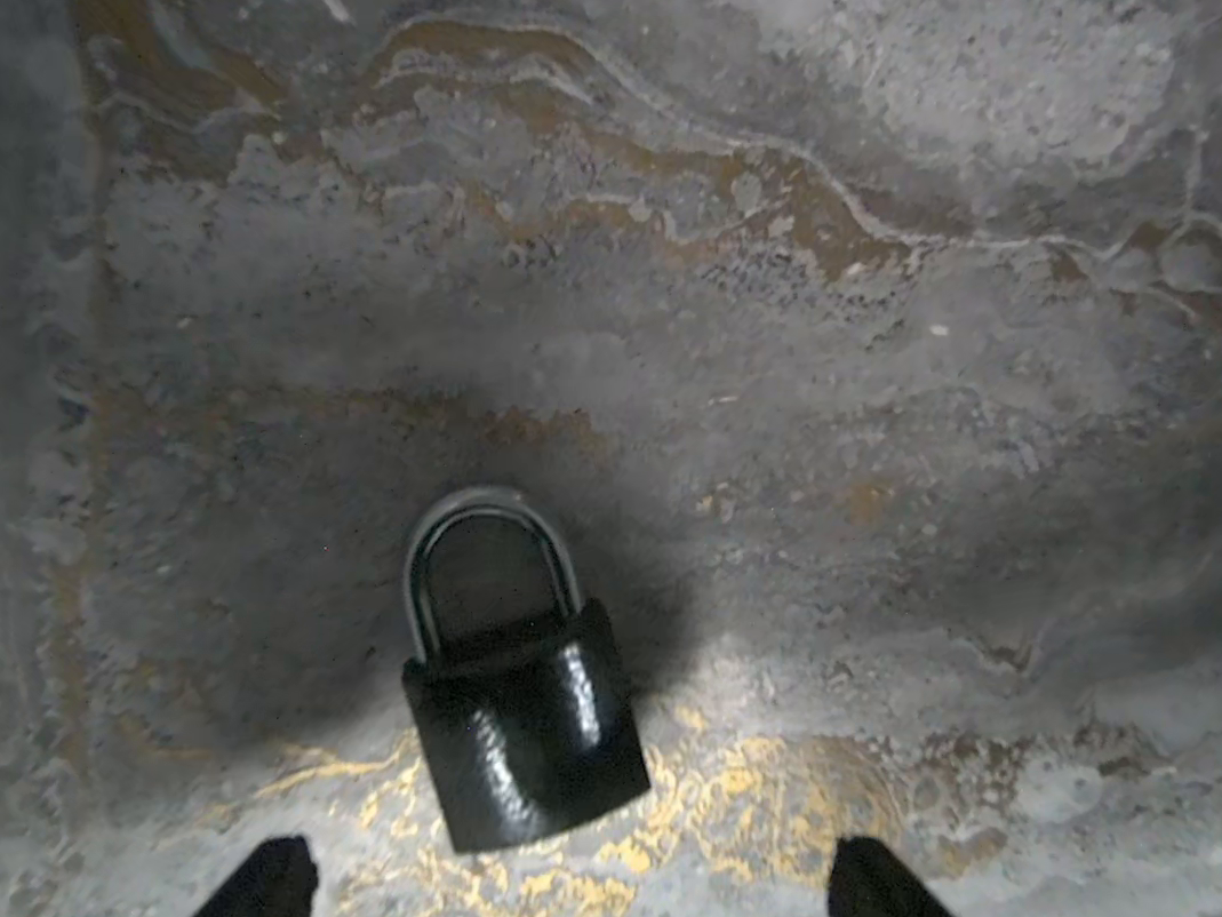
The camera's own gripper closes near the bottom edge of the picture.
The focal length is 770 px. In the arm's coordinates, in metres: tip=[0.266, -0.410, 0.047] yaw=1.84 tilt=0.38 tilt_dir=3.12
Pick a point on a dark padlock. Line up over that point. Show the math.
Dark padlock: pixel (521, 706)
Spot straight below the gripper: (551, 799)
Error right in the picture ≈ -0.005 m
Error up in the picture ≈ 0.014 m
Picture right, in the arm's axes = (cos(yaw), sin(yaw)) = (cos(1.84), sin(1.84)) = (-0.266, 0.964)
Picture up, in the arm's axes = (-sin(yaw), cos(yaw)) = (-0.964, -0.266)
Move = error right × picture right + error up × picture up = -0.005 × (-0.266, 0.964) + 0.014 × (-0.964, -0.266) = (-0.012, -0.009) m
New position = tip + move = (0.266, -0.410) + (-0.012, -0.009) = (0.254, -0.419) m
Distance to move = √((-0.012)² + (-0.009)²) = 0.015 m
Lined up to begin with (within 0.02 m)? 0.015 < 0.02, so yes
